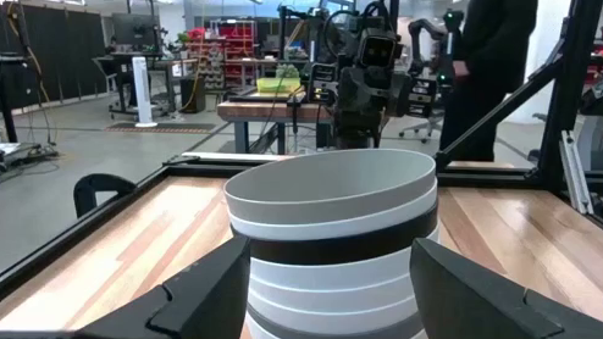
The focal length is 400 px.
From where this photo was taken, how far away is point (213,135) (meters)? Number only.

5.072

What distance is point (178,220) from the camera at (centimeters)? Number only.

60.3

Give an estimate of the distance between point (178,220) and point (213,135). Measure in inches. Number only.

180.8

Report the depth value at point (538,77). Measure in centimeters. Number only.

69.1

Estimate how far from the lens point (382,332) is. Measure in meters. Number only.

0.264

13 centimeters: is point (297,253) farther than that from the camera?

yep

